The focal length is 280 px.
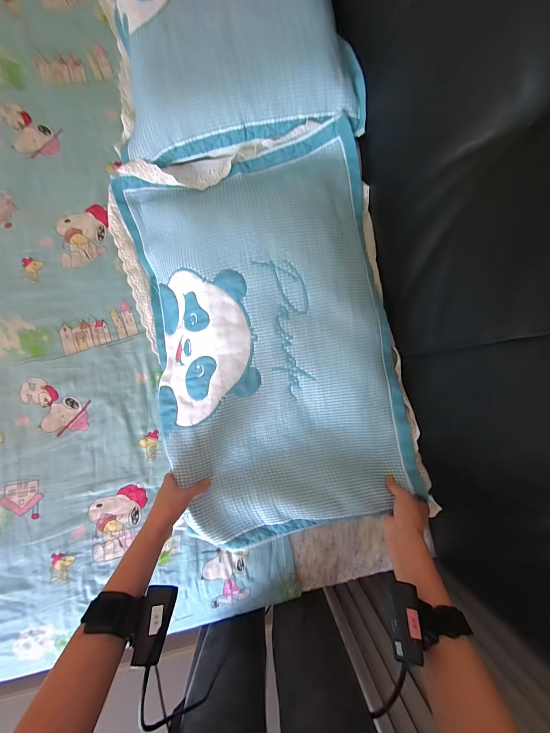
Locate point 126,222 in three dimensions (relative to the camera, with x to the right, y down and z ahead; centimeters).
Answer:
(-31.4, -30.3, 58.5)

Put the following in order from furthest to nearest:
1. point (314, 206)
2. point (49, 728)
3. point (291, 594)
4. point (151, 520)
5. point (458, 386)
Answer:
point (291, 594) → point (314, 206) → point (458, 386) → point (151, 520) → point (49, 728)

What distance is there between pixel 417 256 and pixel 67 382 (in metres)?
0.689

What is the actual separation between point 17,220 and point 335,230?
658mm

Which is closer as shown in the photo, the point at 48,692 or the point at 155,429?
the point at 48,692

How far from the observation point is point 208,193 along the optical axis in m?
0.549

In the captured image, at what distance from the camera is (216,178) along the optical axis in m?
0.575

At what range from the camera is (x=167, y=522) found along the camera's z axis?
1.322 ft

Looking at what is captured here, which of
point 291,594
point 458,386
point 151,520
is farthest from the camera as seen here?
point 291,594

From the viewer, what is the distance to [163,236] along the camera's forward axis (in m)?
0.550

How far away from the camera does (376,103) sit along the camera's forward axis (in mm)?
488

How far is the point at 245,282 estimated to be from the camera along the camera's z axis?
1.624ft

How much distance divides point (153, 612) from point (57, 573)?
0.351 m

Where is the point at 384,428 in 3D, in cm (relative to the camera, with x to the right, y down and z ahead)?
(20.6, 11.6, 51.9)

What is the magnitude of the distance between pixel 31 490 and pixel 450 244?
84.2cm

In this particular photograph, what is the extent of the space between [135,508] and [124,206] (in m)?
0.616

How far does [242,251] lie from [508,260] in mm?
382

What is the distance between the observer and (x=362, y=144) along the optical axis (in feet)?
1.768

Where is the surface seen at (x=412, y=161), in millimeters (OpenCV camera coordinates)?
(219, -326, 440)

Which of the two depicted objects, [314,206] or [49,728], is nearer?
[49,728]

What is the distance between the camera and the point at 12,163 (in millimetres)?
579

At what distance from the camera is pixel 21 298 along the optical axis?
1.819 ft

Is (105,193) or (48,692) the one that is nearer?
(48,692)
